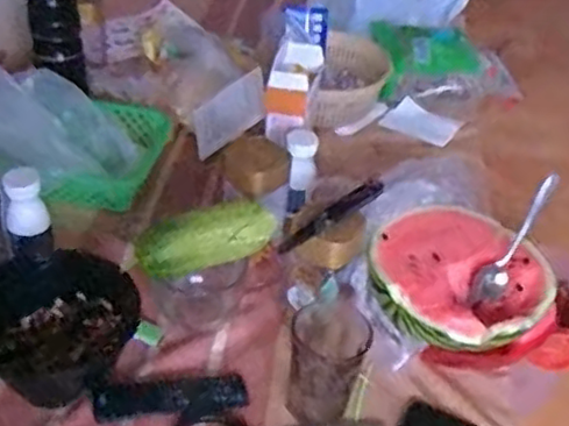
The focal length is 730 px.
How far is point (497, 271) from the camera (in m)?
0.729
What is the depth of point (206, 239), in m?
0.709
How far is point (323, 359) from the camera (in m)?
0.666
